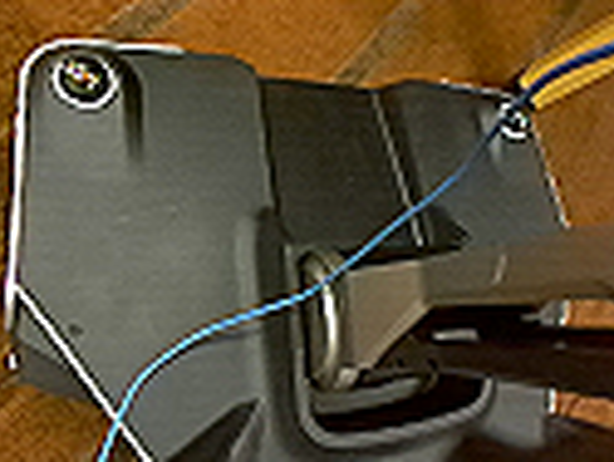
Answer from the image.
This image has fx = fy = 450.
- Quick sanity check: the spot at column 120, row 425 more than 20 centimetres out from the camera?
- Yep.
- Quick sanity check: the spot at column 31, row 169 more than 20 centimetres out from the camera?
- Yep.
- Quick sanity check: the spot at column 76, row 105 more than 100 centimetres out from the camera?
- Nope.
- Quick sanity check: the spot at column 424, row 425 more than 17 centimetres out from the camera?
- Yep.
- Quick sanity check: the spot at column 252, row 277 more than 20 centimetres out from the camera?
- Yep.
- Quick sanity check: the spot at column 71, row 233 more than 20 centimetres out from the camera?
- Yep.
